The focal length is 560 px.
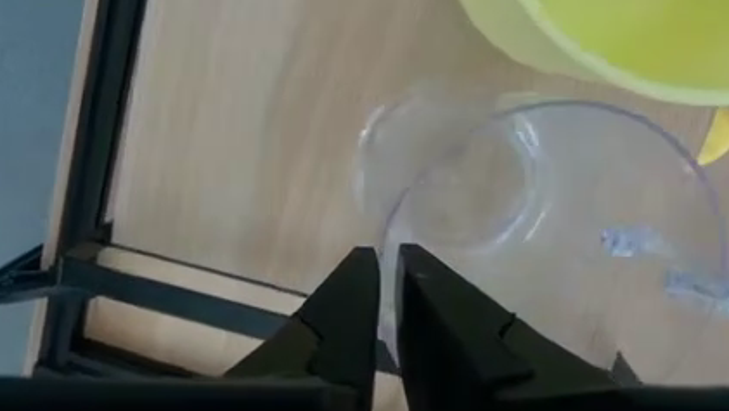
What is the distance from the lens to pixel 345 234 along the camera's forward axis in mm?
202

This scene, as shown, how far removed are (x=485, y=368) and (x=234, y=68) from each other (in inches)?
5.96

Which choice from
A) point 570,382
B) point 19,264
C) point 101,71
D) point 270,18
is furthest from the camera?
point 19,264

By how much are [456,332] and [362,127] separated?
128 millimetres

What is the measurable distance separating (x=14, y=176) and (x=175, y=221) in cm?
125.4

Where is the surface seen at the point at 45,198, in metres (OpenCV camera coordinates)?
(-0.726, -0.015, 1.234)

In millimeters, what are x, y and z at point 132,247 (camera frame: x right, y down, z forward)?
(-88, 16, 209)

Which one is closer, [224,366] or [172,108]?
[172,108]

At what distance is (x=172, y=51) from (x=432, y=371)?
151 mm

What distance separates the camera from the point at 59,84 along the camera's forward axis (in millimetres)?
1162

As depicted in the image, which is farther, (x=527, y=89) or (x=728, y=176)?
(x=728, y=176)

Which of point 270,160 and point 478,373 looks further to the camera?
point 270,160

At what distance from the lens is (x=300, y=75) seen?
187mm

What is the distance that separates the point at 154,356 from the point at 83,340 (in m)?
0.050

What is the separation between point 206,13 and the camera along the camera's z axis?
0.182 meters

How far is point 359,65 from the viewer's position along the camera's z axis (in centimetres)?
18.6

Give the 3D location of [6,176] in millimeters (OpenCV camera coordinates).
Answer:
(-817, -66, 1226)

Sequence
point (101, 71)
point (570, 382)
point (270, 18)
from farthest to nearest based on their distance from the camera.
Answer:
point (101, 71)
point (270, 18)
point (570, 382)

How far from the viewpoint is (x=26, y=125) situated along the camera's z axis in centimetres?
119.0

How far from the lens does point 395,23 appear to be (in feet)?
0.596

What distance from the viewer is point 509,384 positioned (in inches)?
2.33

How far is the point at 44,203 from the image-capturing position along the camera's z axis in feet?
4.060
